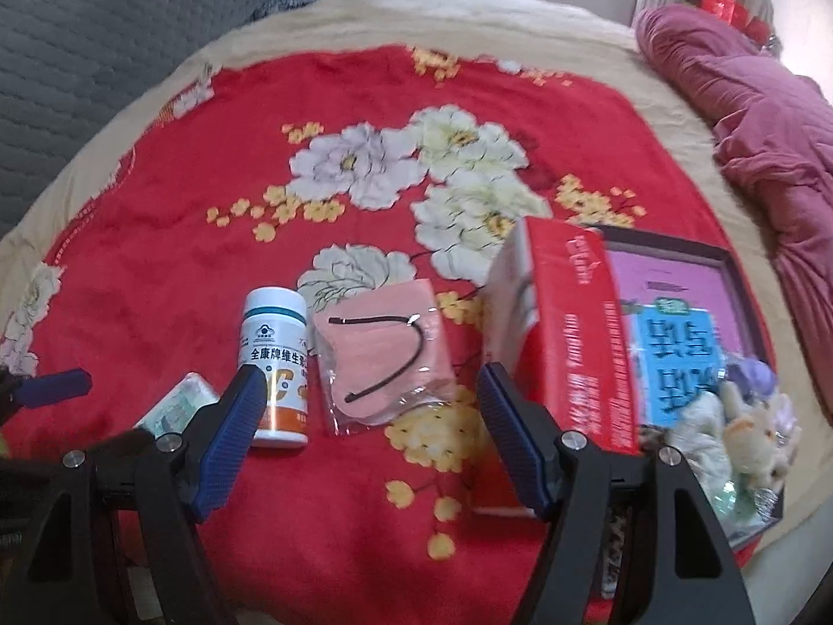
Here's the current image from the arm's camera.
Prompt: Could you estimate how far the bottle located at (276, 368) is from the camera? Use centimetres. Number only.
Response: 21.5

Prompt: Would you mind estimating how wide the pink mask located at (384, 356) is? Use centimetres. Number only.
Response: 8.9

Prompt: Could you check which is nearer to the camera, the tissue pack located at (179, 406) or the dark tray located at (664, 240)?
Response: tissue pack

Prompt: Which is the closer of the two, the pink-and-blue book located at (676, 351) or the red carton located at (571, 333)?
Response: red carton

